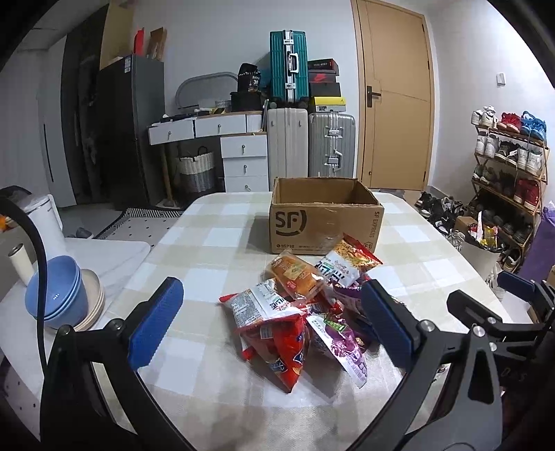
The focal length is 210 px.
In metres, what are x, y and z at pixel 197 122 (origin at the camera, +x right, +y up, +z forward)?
(-0.718, 0.906, 1.771)

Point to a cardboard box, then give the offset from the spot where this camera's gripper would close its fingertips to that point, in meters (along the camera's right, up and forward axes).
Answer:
(326,222), offset (0.101, 0.028, 0.269)

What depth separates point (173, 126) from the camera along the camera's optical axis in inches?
70.66

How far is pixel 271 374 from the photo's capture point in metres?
0.229

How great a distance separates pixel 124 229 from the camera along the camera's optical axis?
1.762 m

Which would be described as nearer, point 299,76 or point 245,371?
point 245,371

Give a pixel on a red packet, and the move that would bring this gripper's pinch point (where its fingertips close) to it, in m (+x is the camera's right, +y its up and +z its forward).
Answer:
[281,350], offset (0.009, -0.117, 0.080)

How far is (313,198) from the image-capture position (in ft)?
1.882

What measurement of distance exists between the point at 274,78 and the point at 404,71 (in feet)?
6.145

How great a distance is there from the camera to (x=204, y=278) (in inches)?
16.20

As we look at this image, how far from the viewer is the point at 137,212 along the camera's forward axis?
212.9 centimetres

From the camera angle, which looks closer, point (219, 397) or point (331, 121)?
point (219, 397)

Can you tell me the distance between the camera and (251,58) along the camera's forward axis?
1.897m

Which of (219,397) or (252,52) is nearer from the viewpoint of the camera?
(219,397)

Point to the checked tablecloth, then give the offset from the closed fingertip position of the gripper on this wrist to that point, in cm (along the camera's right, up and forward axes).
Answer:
[207,250], offset (-16.0, -4.2, 36.8)

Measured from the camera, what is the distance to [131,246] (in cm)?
67.5

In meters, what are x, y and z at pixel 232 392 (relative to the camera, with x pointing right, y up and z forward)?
(-0.052, -0.224, 0.201)

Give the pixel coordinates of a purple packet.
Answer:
[342,343]

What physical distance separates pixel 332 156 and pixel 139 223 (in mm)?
2008

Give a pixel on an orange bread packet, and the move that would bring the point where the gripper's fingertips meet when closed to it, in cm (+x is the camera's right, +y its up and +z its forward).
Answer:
[295,277], offset (3.4, -5.6, 18.9)

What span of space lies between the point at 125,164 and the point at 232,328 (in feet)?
8.222

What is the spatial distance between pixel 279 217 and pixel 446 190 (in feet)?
10.119
